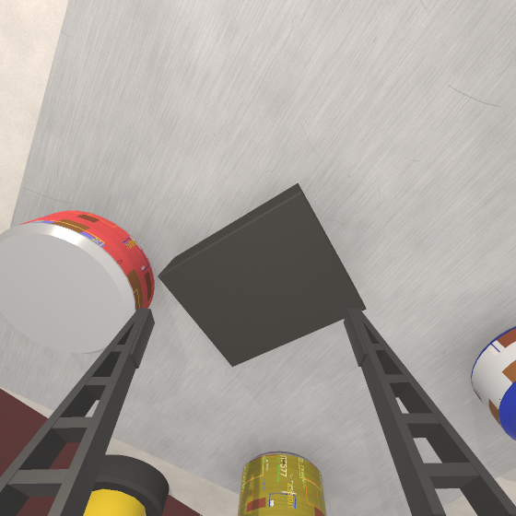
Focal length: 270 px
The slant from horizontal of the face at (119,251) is 90°.
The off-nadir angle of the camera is 24°.
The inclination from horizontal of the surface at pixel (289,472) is 90°.
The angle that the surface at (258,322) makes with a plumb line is 90°.
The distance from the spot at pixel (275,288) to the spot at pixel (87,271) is 99 millimetres.
